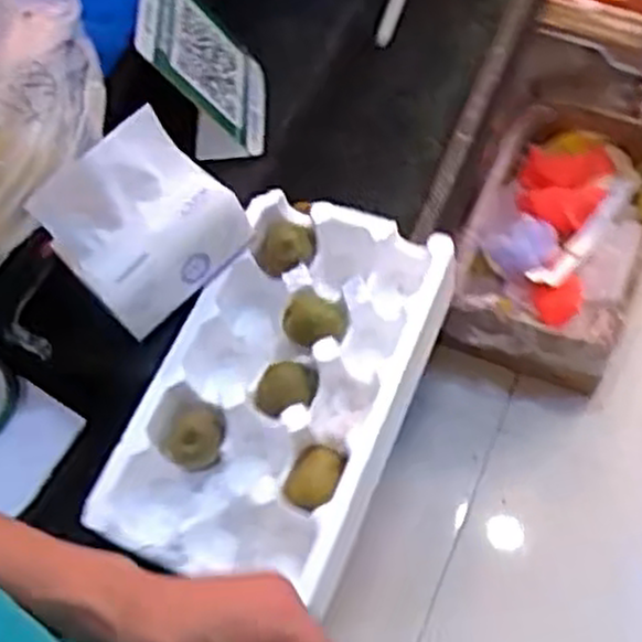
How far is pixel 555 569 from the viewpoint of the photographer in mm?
1514

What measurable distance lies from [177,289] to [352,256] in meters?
0.163

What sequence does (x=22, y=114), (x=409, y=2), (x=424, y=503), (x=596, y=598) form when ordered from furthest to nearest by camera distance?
(x=424, y=503) → (x=596, y=598) → (x=409, y=2) → (x=22, y=114)

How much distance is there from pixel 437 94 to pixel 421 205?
18.1cm

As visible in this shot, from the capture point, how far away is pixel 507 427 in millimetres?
1635

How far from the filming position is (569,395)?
162.2 centimetres

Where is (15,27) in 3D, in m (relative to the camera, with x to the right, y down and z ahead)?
(-0.263, -0.254, 0.761)

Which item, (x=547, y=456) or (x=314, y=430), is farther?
(x=547, y=456)

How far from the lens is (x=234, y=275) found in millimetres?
758

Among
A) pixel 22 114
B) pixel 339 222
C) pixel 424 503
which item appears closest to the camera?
pixel 22 114

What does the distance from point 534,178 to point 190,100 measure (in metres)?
1.171

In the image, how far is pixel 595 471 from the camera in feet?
5.146

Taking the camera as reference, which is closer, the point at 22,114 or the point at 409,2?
the point at 22,114

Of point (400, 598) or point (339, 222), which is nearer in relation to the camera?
point (339, 222)

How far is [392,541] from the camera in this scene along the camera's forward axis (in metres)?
1.600

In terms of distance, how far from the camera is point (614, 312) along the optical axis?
4.916 ft

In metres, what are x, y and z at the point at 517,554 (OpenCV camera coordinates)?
(0.342, 0.404, 1.527)

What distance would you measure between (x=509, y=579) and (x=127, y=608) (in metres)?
1.180

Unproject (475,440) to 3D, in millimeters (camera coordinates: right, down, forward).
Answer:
(290, 223, 1640)

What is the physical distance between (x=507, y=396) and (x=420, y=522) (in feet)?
0.938

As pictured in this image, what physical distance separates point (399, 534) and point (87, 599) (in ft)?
3.907

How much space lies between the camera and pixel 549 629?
1462mm

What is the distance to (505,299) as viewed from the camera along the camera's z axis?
155.5cm
